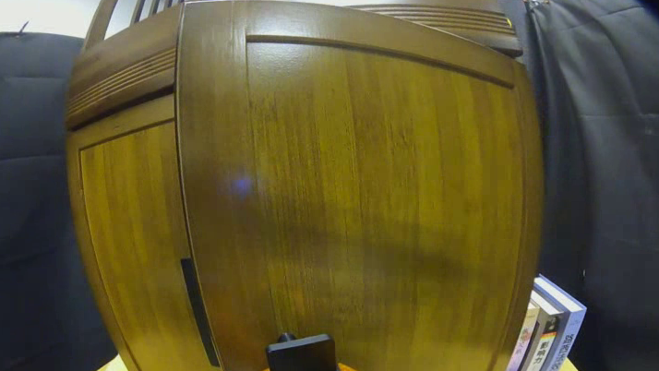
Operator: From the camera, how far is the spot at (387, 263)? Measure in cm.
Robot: 14.3 centimeters.
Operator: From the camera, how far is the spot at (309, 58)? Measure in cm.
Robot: 13.8 centimeters.
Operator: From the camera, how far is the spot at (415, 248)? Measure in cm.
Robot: 14.7 centimeters.
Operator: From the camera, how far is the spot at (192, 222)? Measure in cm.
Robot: 12.3 centimeters.
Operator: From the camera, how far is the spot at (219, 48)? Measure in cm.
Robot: 12.3 centimeters.
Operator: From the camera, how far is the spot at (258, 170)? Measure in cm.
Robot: 13.4 centimeters.
